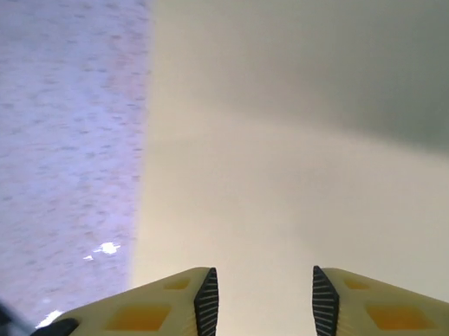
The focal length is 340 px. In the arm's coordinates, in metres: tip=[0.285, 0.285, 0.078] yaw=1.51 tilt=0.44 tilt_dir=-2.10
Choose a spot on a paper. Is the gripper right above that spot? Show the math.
Paper: at (328, 119)
Where the gripper would land: (322, 197)
Error right in the picture ~ 0.002 m
Error up in the picture ~ 0.035 m
Picture right, in the arm's axes = (cos(yaw), sin(yaw)) = (cos(1.51), sin(1.51)) = (0.061, 0.998)
Picture up, in the arm's axes = (-sin(yaw), cos(yaw)) = (-0.998, 0.061)
Move = error right * picture right + error up * picture up = 0.002 * (0.061, 0.998) + 0.035 * (-0.998, 0.061) = (-0.035, 0.004) m
Target = tip + move = (0.285, 0.285) + (-0.035, 0.004) = (0.250, 0.289) m
Distance to move = sqrt((-0.035)**2 + 0.004**2) = 0.035 m
Lined up (within 0.02 m)? 0.035 >= 0.02, so no
